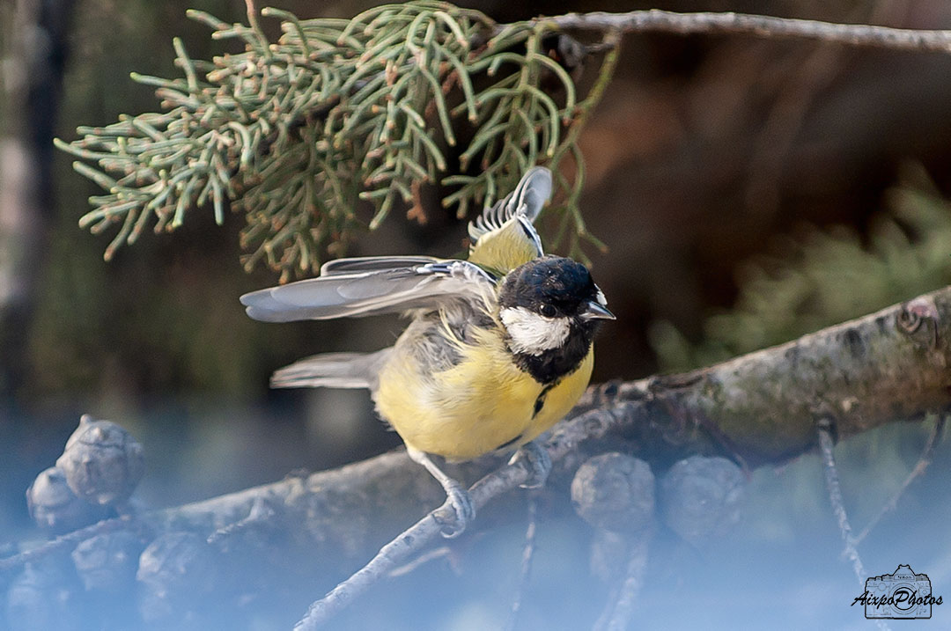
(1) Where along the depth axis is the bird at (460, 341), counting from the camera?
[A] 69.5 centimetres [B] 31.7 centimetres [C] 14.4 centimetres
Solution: B
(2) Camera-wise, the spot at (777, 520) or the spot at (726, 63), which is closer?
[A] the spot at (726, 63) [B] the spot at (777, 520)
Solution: B
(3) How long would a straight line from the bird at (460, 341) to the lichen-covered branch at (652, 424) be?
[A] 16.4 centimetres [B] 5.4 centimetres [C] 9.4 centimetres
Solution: B
